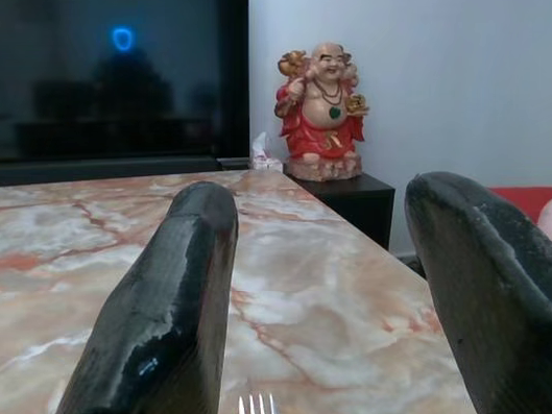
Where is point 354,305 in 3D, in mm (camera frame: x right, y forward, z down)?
(73, 397, 92)

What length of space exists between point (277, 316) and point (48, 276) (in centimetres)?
25.4

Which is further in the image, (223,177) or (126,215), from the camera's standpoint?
(223,177)

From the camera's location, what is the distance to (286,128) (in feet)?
4.959

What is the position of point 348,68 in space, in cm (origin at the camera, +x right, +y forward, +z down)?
(26.3, 153.3, -50.6)

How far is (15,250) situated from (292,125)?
1.134m

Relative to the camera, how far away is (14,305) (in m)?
0.390

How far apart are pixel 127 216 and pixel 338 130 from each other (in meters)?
1.064

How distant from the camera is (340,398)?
0.281 meters

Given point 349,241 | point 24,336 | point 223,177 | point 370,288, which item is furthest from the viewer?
point 223,177

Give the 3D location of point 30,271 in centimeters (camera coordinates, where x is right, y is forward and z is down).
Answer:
(-27.0, 45.6, 7.1)

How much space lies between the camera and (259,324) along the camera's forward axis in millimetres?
363

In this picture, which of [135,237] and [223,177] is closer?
[135,237]

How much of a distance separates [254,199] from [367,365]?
1.422 feet

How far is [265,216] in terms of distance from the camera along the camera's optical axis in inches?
24.83

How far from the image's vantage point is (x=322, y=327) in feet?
1.181

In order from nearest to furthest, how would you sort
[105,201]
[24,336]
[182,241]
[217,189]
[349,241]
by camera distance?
[182,241], [217,189], [24,336], [349,241], [105,201]

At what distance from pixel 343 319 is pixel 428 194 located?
0.989 feet

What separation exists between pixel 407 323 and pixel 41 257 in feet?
1.354

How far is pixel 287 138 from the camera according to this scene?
62.09 inches

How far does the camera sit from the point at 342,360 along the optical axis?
319 mm

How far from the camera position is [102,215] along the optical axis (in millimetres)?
631

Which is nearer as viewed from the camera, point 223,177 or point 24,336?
point 24,336
